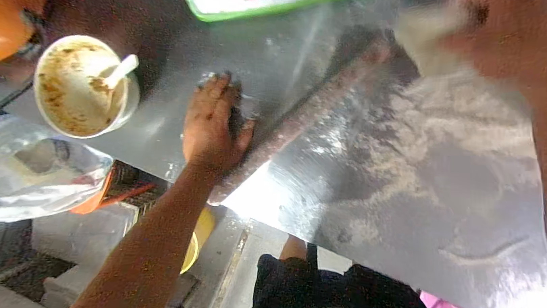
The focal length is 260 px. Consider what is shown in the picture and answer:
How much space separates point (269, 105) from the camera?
0.459 metres

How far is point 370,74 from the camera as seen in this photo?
1.421 feet

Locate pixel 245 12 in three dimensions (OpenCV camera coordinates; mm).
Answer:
(-46, -233, 431)

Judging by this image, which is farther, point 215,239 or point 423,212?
point 215,239

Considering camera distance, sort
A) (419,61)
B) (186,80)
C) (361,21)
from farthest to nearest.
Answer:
1. (186,80)
2. (361,21)
3. (419,61)

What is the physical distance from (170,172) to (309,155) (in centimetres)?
26.4

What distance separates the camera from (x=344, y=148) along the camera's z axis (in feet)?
1.493

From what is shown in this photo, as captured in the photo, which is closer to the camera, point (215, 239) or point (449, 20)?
point (449, 20)

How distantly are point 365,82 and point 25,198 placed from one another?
2.737 feet

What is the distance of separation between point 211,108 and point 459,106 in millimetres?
404

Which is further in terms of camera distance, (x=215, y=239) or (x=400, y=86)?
(x=215, y=239)

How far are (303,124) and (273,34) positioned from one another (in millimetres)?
159

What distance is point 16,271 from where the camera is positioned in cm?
120.2

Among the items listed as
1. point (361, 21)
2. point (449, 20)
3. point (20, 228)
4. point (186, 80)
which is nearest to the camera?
point (449, 20)

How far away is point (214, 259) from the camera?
4.618ft

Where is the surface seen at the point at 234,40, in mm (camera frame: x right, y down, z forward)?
(-68, -196, 452)

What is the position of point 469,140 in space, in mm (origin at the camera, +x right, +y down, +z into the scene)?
(322, -21, 429)

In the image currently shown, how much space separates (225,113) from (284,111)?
10.2 cm

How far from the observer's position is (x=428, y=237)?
1.490ft

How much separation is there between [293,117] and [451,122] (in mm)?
260

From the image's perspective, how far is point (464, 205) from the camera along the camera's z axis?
44.5 cm

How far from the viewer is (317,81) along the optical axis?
1.466ft

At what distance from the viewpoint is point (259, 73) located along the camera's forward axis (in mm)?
458
